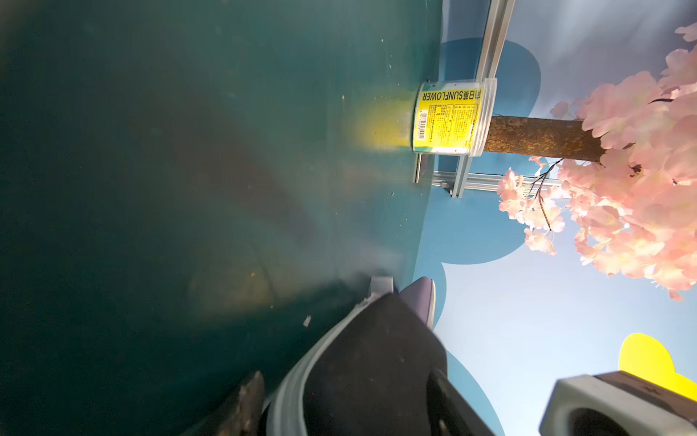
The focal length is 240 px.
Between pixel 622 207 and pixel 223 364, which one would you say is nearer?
pixel 223 364

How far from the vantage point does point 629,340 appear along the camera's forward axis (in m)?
0.575

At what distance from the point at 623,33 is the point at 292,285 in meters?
0.536

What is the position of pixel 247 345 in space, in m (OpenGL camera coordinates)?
(-0.035, -0.039, -0.087)

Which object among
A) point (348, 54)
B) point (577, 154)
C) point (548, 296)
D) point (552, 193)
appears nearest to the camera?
point (348, 54)

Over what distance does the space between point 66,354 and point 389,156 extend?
8.46 inches

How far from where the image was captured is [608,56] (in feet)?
1.187

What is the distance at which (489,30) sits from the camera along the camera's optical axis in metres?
0.335

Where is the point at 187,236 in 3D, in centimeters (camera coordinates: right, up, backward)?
(-3.9, -0.2, -6.0)

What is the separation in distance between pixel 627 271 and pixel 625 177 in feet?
0.367

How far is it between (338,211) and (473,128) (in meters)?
0.229

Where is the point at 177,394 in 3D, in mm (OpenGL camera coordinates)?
(-45, -41, -65)

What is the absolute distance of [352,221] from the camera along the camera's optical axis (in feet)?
0.524

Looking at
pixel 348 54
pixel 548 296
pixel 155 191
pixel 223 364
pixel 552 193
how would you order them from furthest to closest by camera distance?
pixel 548 296, pixel 552 193, pixel 348 54, pixel 223 364, pixel 155 191

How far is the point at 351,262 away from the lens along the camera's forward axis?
6.83 inches

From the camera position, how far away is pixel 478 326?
0.669m

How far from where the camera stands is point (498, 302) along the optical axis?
66.8cm

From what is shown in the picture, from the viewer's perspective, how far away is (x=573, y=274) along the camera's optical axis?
2.078 ft

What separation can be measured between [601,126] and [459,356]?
0.585 meters

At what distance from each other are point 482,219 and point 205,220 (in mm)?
798

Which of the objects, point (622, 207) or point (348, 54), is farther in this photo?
point (622, 207)

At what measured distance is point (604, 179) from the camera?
0.315m
